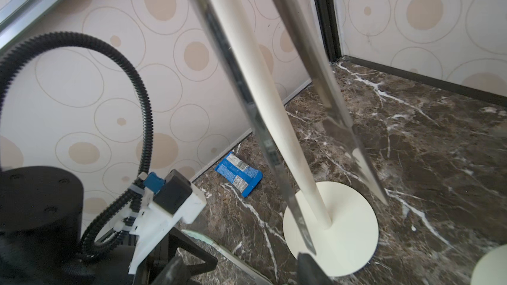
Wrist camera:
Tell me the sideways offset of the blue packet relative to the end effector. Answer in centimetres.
0.3 centimetres left
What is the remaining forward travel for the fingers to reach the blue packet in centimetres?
About 32.0 centimetres
